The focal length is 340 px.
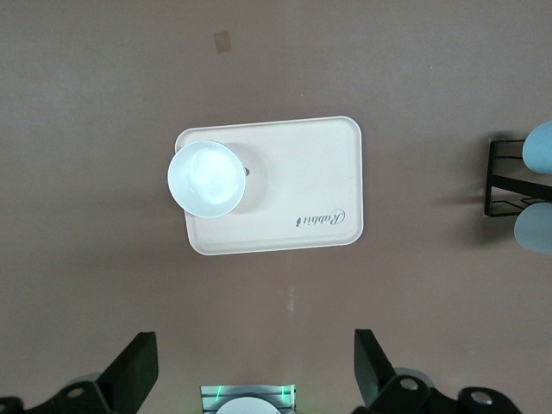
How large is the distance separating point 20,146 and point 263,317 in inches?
20.35

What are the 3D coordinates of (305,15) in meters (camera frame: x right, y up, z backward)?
(0.042, 0.301, -0.510)

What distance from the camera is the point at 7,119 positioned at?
54.5 centimetres

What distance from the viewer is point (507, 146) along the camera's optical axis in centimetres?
55.7

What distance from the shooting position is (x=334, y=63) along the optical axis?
1.730 feet

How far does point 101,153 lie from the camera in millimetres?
559

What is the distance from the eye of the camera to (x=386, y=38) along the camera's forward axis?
518mm

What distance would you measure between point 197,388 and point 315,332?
26.9cm

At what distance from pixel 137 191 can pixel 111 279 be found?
0.18 metres

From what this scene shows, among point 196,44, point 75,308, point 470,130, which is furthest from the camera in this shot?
point 75,308

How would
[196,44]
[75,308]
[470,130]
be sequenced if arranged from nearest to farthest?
1. [196,44]
2. [470,130]
3. [75,308]

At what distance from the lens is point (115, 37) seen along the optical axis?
0.52 metres

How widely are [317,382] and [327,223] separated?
33.4 cm

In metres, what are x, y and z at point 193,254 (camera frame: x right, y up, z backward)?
(-0.154, -0.078, -0.603)

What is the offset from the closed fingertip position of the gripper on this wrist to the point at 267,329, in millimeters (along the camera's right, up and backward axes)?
(-11, -165, -477)

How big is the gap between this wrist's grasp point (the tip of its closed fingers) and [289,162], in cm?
42.5

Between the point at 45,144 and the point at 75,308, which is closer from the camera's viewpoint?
the point at 45,144

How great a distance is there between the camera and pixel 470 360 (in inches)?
26.00

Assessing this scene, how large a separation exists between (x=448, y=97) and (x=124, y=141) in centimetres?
53.7

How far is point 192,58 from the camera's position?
1.718ft

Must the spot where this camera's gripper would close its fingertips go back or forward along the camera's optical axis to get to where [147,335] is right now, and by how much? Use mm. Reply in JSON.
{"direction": "back", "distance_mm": 20}

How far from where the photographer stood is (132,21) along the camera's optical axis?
1.675 ft

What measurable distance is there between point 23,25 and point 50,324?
0.52m

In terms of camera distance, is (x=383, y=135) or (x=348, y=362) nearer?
(x=383, y=135)

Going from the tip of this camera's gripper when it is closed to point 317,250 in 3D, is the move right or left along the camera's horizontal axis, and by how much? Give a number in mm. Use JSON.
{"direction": "right", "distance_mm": 81}

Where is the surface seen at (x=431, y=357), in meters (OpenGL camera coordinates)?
(0.303, -0.291, -0.658)
